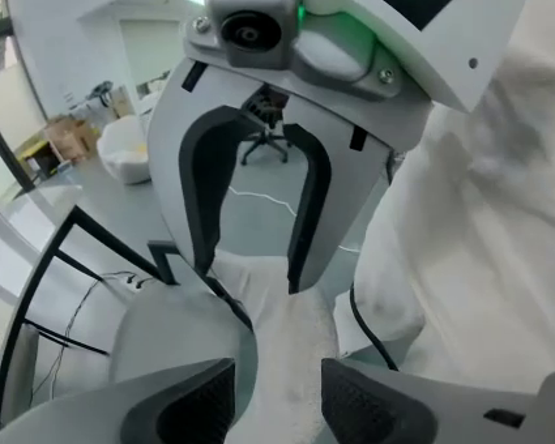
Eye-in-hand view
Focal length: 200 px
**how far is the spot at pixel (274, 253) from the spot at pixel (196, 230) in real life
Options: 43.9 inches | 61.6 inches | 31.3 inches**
43.9 inches

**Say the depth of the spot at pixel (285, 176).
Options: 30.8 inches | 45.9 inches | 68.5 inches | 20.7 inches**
68.5 inches

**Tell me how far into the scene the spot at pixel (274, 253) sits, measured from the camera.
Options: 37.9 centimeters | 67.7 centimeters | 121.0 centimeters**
121.0 centimeters

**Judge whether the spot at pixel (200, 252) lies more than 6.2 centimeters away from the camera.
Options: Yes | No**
Yes

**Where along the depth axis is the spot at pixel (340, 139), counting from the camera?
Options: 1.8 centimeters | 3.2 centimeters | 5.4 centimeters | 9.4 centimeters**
9.4 centimeters

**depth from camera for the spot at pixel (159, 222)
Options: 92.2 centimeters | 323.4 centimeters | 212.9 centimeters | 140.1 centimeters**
140.1 centimeters

